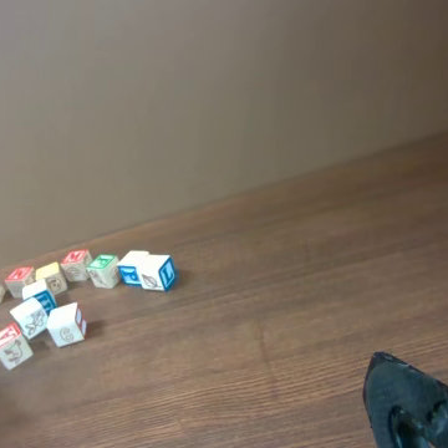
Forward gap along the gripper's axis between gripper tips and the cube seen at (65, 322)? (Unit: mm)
About 257 millimeters.

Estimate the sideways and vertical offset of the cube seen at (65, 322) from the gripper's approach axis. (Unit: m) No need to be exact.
Move the gripper 0.11 meters left and 0.19 meters down.

